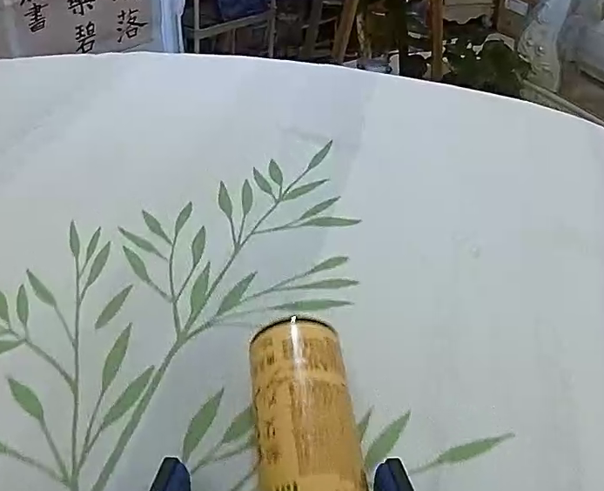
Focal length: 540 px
Query: How far is the table at pixel (501, 268) from me, looking through this camera (cm)?
Result: 18.0
Query: From the camera's viewpoint, is the point at (84, 280) closer in than the point at (453, 460)? Answer yes or no.
Result: No.
Query: Depth check: is the point at (6, 81) in front of the point at (409, 245) from the camera's point of view? Answer yes or no.
Result: No.
Query: Distance from camera to the point at (84, 64): does it exceed 20cm? Answer yes or no.
Result: Yes.
Query: Order the point at (228, 222) and the point at (39, 456) by distance to the camera: which is closest?
Result: point at (39, 456)
Query: what's the real distance the point at (39, 456) to the table at pixel (501, 268)
I need it in cm.
Result: 15.8
